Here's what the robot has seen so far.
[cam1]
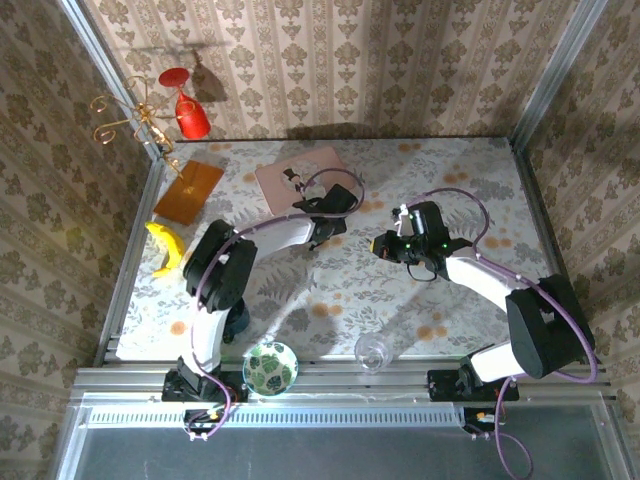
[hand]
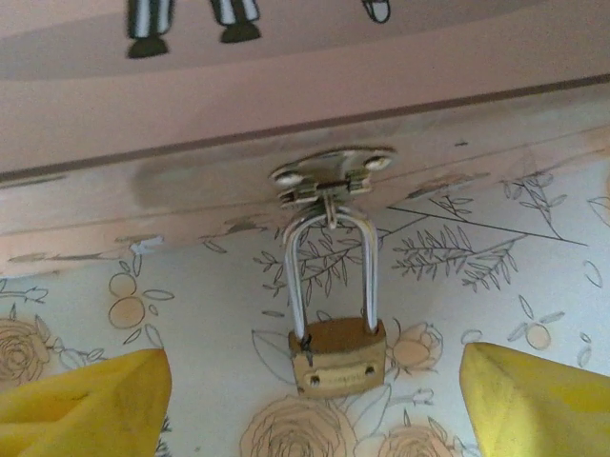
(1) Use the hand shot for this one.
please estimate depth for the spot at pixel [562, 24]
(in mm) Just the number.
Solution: 63
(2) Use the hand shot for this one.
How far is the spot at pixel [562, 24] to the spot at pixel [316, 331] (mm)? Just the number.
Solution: 94
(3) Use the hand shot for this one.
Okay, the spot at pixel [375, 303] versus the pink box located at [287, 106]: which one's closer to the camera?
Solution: pink box located at [287, 106]
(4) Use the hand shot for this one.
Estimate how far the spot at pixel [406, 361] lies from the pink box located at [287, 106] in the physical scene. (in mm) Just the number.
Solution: 109
